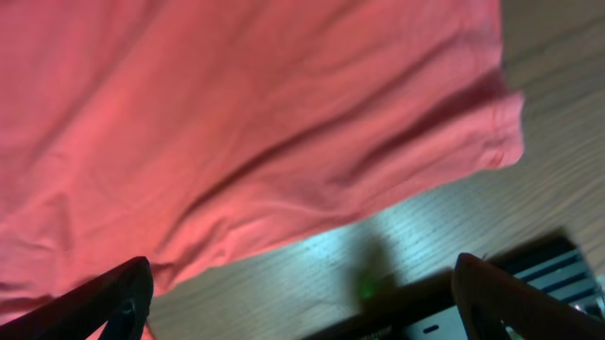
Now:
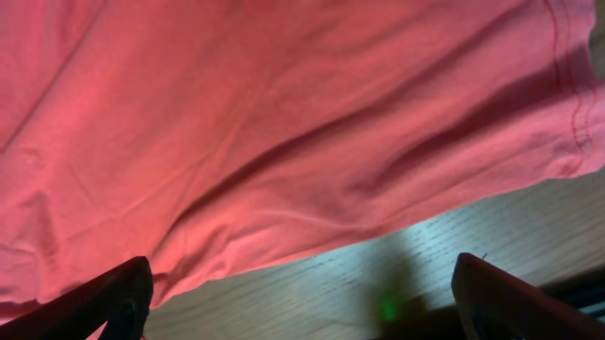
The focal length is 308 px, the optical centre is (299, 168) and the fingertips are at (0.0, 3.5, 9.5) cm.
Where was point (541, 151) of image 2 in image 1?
[474, 147]
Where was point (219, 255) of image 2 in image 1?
[220, 243]
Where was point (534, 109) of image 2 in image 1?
[465, 114]
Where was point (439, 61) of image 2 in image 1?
[393, 79]
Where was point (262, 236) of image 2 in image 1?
[257, 225]
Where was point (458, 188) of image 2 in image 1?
[415, 178]
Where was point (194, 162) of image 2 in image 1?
[200, 163]
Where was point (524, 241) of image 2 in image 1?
[470, 222]
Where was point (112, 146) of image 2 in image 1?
[130, 151]
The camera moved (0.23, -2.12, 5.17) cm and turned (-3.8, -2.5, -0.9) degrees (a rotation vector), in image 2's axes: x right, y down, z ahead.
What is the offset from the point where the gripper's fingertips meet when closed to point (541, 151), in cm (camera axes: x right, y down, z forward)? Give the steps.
In image 1: (474, 147)
Lens distortion: small
With the camera's turn undone = (474, 147) rotated by (3.8, 2.5, 0.9) degrees = (494, 128)
Parallax in x = 494 − 541 = -47 px
Pixels from centre = 494 − 299 = 195 px
Depth = (focal length × move right − pixels from centre × move ahead) ÷ parallax = (308 × 0.23 − 195 × 5.17) ÷ (-47) = (70.84 − 1008.15) ÷ (-47) = -937.31 ÷ (-47) = 19.9 cm
Right of the camera ≈ 15.9 cm
Down from the camera ≈ -1.1 cm
From the fingertips = (right, down, depth) − fingertips = (15.9, -1.1, 19.9) − (0.0, 3.5, 9.5) = (15.9, -4.6, 10.4) cm
Would closing now pinch that exact spot? no
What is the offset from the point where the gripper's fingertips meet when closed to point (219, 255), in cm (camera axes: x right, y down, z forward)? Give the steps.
In image 1: (220, 243)
Lens distortion: small
With the camera's turn undone = (220, 243) rotated by (3.8, 2.5, 0.9) degrees = (234, 220)
Parallax in y = 220 − 255 = -35 px
Pixels from centre = 220 − 168 = 52 px
Depth = (focal length × move down − pixels from centre × move ahead) ÷ parallax = (308 × (-2.12) − 52 × 5.17) ÷ (-35) = (-652.96 − 268.84) ÷ (-35) = -921.8 ÷ (-35) = 26.3 cm
Right of the camera = (x − centre x) × depth ÷ focal length = (219 − 299) × 26.3 ÷ 308 = -6.8 cm
Down from the camera = (y − centre y) × depth ÷ focal length = (255 − 168) × 26.3 ÷ 308 = 7.4 cm
From the fingertips = (right, down, depth) − fingertips = (-6.8, 7.4, 26.3) − (0.0, 3.5, 9.5) = (-6.8, 3.9, 16.8) cm
Would closing now pinch that exact spot? no
